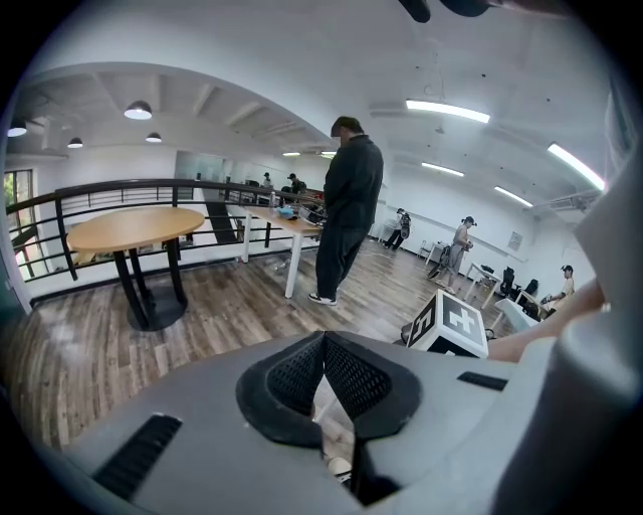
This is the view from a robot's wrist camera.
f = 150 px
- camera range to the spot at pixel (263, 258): 217 cm
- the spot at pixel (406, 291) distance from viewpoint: 234 cm
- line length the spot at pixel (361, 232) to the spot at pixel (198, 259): 186 cm
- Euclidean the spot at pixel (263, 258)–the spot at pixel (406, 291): 235 cm
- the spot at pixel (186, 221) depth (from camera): 77 cm
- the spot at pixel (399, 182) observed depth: 497 cm
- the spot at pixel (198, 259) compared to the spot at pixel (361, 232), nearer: the spot at pixel (361, 232)
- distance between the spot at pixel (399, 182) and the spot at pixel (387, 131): 215 cm
